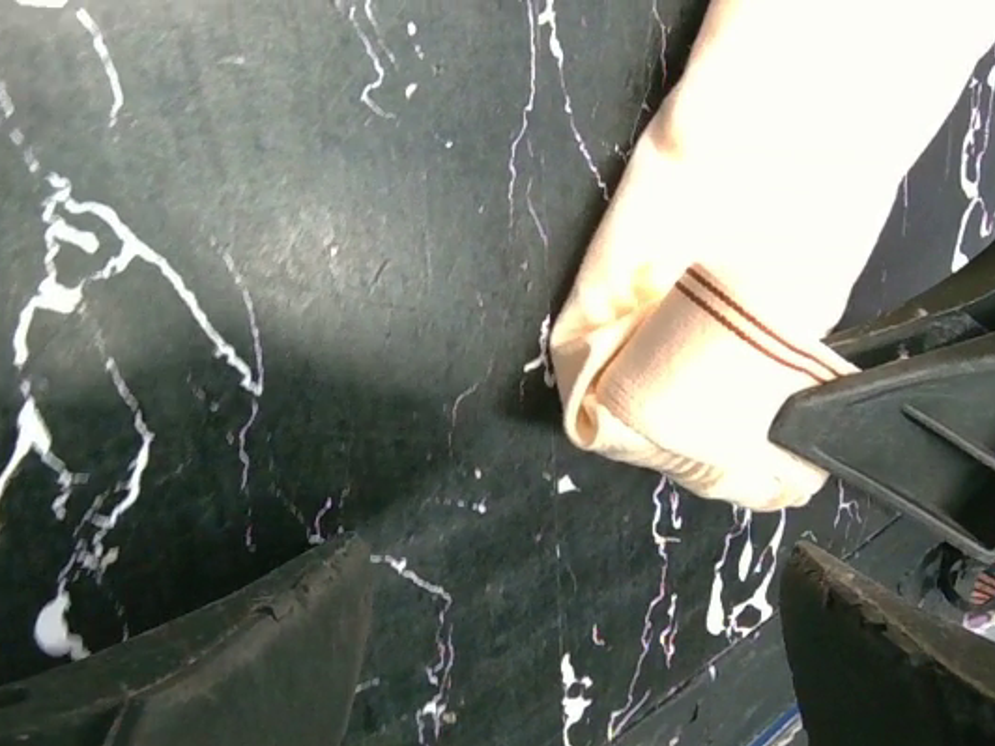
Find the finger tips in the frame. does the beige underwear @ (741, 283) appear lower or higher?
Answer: higher
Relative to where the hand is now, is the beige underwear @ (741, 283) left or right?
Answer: right
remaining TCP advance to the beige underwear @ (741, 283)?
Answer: ~6.6 centimeters
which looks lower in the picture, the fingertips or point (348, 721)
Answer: point (348, 721)
